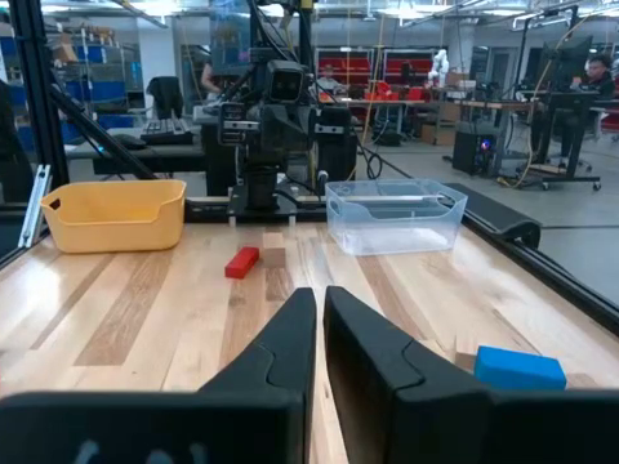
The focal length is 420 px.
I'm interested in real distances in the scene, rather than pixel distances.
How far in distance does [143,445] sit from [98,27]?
5.49 m

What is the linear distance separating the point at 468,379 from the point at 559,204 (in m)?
4.69

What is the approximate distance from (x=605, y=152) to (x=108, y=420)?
6572 mm

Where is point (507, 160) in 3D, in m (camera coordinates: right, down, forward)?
(2.231, -0.812, 4.923)

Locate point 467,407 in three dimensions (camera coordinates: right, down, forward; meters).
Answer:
(0.015, 0.017, 0.041)

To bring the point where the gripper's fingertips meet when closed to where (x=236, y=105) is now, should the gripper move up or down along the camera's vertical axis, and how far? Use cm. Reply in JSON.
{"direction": "up", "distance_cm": 18.5}

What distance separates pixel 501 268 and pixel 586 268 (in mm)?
2687

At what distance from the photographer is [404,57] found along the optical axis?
4.93 m

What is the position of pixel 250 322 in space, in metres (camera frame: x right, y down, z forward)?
(-0.064, 0.098, 0.448)

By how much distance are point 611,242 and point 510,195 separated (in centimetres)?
125.2

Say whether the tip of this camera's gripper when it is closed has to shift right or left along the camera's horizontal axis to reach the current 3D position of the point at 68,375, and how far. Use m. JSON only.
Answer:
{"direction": "left", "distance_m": 0.215}

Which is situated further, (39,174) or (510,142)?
(510,142)

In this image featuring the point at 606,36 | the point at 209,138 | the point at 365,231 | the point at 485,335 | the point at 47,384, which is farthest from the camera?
the point at 606,36

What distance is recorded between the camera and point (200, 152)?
1148mm

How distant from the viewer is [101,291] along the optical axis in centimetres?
49.7

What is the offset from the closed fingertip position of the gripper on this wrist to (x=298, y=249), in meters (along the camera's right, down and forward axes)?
(-0.021, 0.008, 0.539)

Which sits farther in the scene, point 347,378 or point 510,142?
point 510,142

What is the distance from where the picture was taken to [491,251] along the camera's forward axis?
66.0 centimetres

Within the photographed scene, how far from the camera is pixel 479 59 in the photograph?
188.13 inches

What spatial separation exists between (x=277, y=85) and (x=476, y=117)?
490.5 centimetres

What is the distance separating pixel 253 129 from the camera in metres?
0.56

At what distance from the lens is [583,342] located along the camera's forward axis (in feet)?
1.44

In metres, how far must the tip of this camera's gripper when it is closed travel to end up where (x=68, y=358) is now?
0.36

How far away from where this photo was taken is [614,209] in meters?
4.03

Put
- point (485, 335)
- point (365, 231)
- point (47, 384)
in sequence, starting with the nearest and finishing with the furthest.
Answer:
point (47, 384)
point (485, 335)
point (365, 231)

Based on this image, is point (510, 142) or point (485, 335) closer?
point (485, 335)

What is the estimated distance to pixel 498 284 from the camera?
555 millimetres
